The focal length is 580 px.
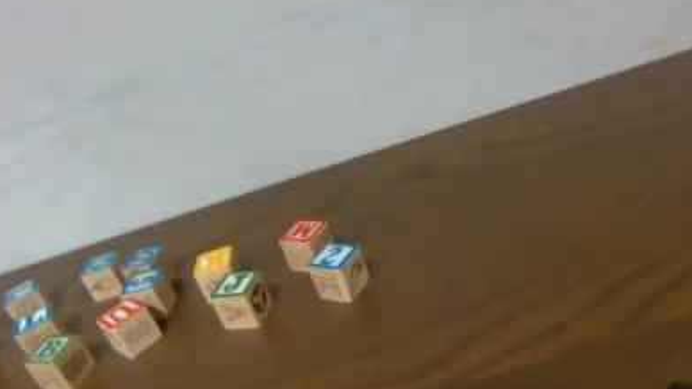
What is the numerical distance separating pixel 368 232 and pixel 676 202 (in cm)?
22.8

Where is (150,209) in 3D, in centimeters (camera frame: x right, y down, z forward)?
(-21.1, 1.7, 62.7)

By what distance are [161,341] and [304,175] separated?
25.3 centimetres

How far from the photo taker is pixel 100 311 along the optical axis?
498 mm

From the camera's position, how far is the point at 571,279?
358mm

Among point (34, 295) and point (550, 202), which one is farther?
point (34, 295)

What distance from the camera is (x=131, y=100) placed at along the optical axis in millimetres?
578

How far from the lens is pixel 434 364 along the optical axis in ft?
1.080

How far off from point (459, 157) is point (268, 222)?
0.192 metres

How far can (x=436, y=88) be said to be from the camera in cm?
60.7

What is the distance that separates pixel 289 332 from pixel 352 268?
0.062 meters

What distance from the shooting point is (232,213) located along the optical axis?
1.950 feet

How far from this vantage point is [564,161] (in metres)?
0.489

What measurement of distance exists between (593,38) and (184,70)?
16.26 inches

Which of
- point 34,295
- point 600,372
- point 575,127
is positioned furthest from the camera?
point 575,127

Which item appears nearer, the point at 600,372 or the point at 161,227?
the point at 600,372

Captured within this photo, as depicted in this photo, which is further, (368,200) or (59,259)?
(59,259)

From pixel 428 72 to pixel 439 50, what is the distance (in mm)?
23

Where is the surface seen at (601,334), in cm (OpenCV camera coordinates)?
(14.1, 7.7, 31.3)

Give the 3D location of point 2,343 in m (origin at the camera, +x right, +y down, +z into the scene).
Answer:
(-0.302, 0.131, 0.498)

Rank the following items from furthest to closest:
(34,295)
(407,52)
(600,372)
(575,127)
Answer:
(407,52)
(575,127)
(34,295)
(600,372)

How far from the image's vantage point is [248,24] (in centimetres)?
56.2

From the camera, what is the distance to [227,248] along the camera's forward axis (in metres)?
0.463
